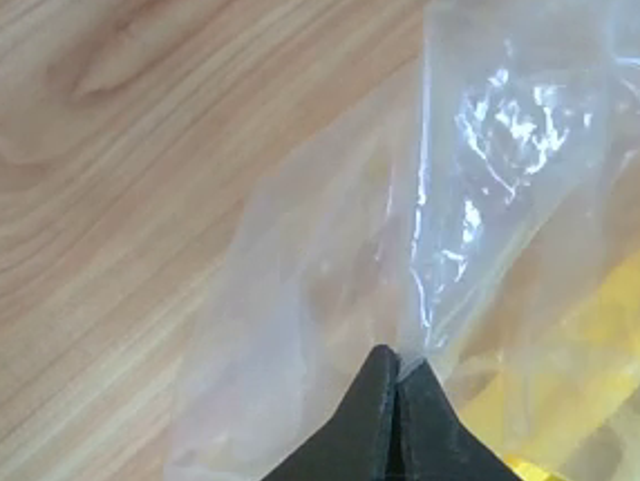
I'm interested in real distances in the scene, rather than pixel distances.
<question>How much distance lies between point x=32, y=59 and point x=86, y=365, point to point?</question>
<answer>0.081 m or so.</answer>
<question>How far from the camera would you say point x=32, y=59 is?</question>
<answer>I'd estimate 0.229 m.</answer>
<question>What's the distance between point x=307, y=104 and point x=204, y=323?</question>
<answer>I'd say 0.070 m.</answer>
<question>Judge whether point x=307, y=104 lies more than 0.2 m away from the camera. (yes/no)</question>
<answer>Yes</answer>
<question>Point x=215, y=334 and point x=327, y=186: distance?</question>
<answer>About 0.054 m.</answer>
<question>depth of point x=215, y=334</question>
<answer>Depth: 0.253 m.</answer>
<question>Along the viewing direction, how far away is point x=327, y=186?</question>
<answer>Approximately 0.263 m.</answer>
